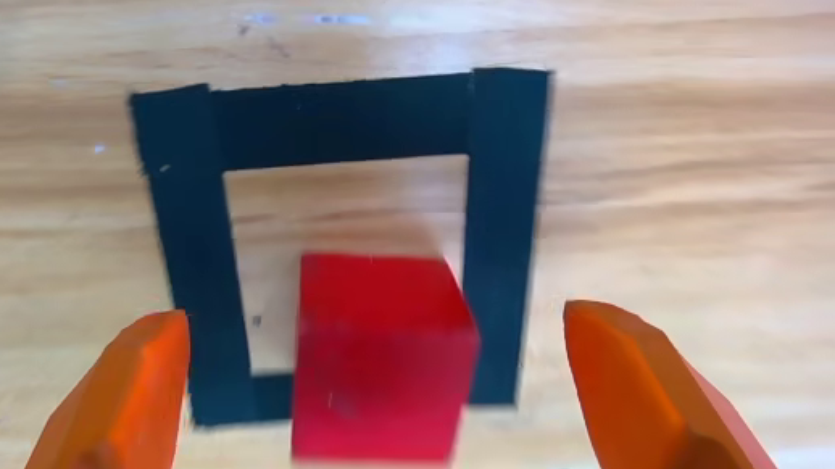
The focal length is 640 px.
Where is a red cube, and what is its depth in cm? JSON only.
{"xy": [389, 339], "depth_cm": 13.8}
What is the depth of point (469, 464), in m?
0.211
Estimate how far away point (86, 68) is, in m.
0.148
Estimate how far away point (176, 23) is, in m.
0.145
